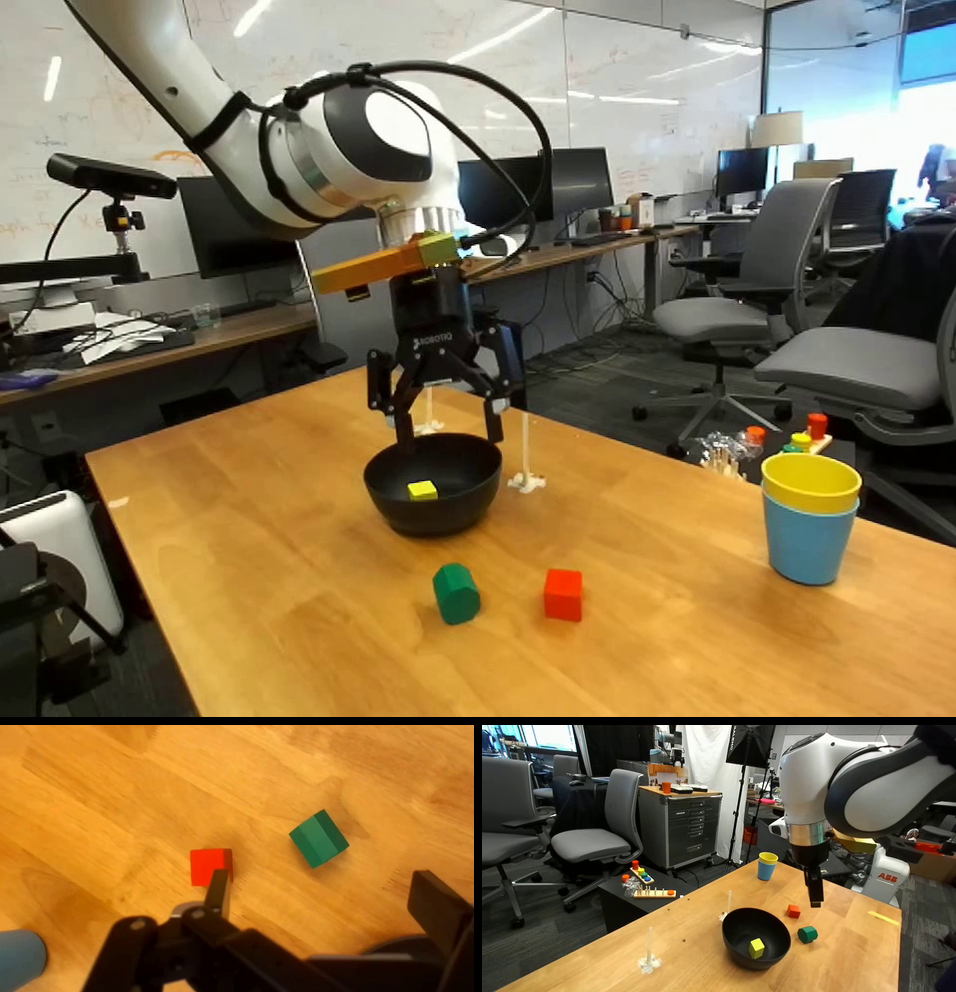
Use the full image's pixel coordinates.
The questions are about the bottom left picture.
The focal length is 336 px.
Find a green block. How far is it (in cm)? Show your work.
Pixel: (319, 838)
Edges: (305, 821), (332, 858)
Apparent size = √((332 − 305)² + (858 − 821)²) = 46 px
Actual size ≈ 3.8 cm
Distance from the camera = focal length × actual size ÷ apparent size = 336 × 3.8 ÷ 46 = 27.8 cm
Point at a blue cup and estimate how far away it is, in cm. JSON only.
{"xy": [11, 962], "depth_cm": 32.0}
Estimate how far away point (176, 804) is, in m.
0.342
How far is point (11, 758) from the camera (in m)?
0.381
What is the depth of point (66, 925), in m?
0.365
